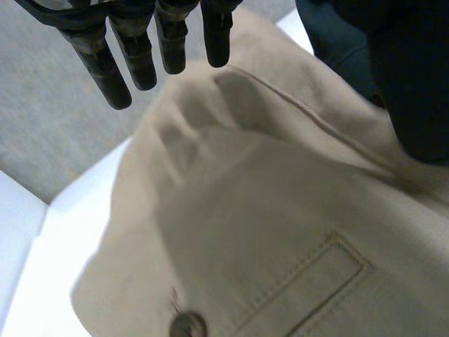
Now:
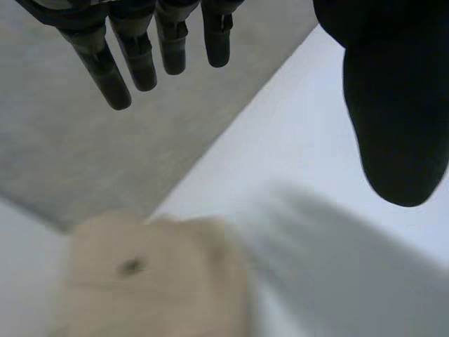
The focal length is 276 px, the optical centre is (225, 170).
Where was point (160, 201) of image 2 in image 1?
[101, 154]
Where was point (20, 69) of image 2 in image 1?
out of view
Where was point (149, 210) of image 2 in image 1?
[88, 161]
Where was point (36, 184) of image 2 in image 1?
out of view
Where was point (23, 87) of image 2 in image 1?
out of view
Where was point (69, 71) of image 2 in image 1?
out of view
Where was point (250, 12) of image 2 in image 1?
out of view
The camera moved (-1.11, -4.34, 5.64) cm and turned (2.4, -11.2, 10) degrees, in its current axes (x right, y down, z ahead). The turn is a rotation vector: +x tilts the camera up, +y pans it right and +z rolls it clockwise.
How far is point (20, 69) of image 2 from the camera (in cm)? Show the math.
In image 1: out of view, so can't triangulate
Estimated depth ≈ 51.5 cm
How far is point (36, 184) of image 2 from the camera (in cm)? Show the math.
In image 1: out of view, so can't triangulate
Estimated depth ≈ 57.2 cm
